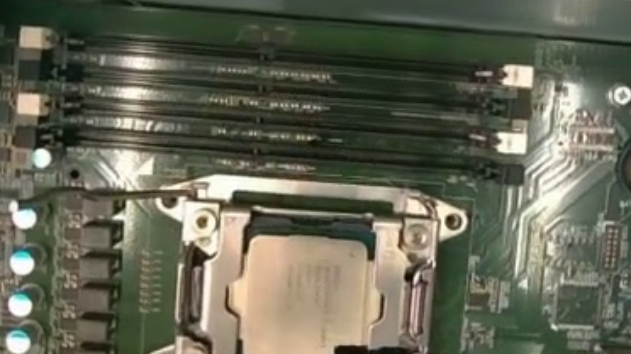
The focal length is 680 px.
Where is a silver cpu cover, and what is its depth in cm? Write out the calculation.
Location: (282, 285)
Opposite edges: (178, 285), (432, 300)
Span in pixels = sqrt((432 - 178)^2 + (300 - 285)^2) = 254 px
Actual span: about 8.2 cm
Depth = focal length * actual span / span in pixels = 680 * 8.2 / 254 = 22.0 cm
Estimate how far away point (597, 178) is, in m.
0.225
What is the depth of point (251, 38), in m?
0.218
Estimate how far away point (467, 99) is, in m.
0.219
